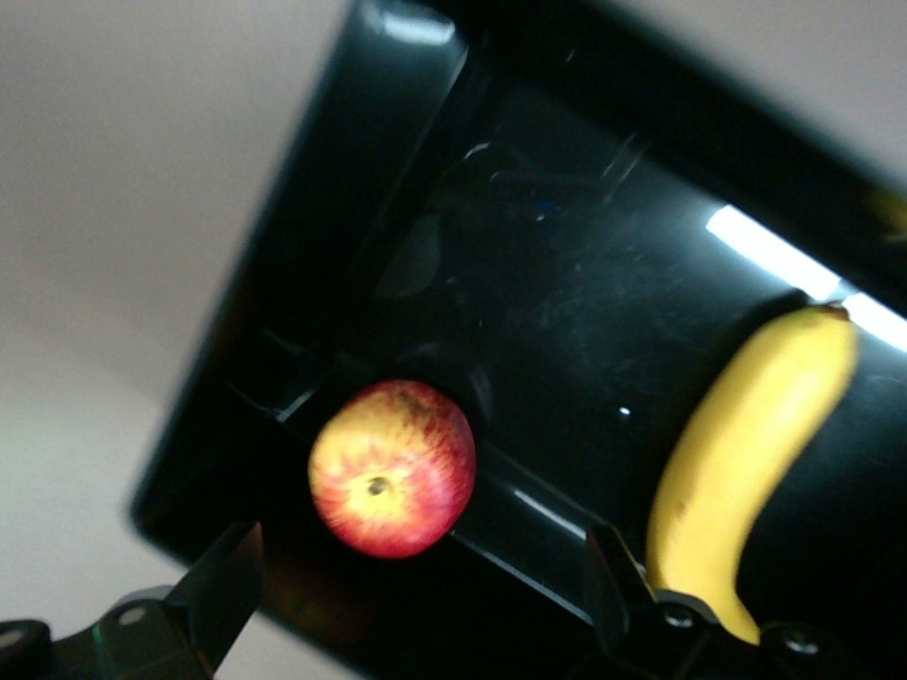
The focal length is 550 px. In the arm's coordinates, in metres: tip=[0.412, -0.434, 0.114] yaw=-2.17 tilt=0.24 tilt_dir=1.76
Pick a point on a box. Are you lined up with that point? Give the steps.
Box: pixel (525, 312)
Where the gripper would land: (462, 448)
Gap right in the picture ≈ 0.024 m
Gap up in the picture ≈ 0.050 m
Picture right, in the arm's axes = (cos(yaw), sin(yaw)) = (cos(-2.17), sin(-2.17)) = (-0.564, -0.826)
Picture up, in the arm's axes = (-sin(yaw), cos(yaw)) = (0.826, -0.564)
Move = gap right × picture right + gap up × picture up = 0.024 × (-0.564, -0.826) + 0.050 × (0.826, -0.564) = (0.028, -0.048) m
Goal = tip + move = (0.412, -0.434) + (0.028, -0.048) = (0.440, -0.482) m
Distance to move = √(0.028² + (-0.048)²) = 0.056 m
Lined up (within 0.02 m)? 0.056 ≥ 0.02, so no
